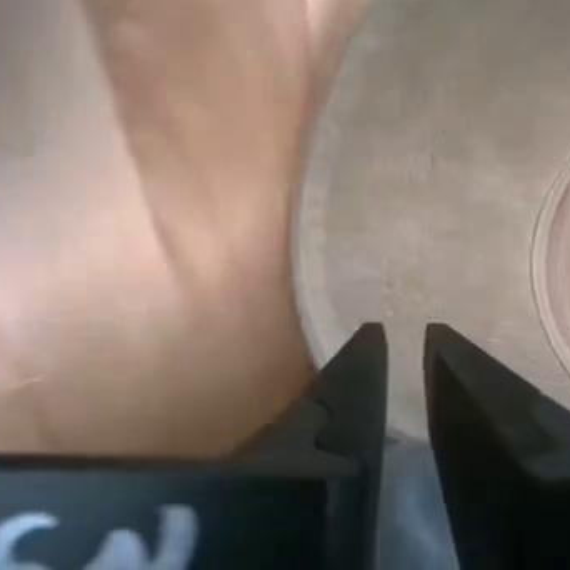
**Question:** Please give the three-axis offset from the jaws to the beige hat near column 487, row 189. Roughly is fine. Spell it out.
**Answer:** Right by one inch, up by one inch, forward by two inches

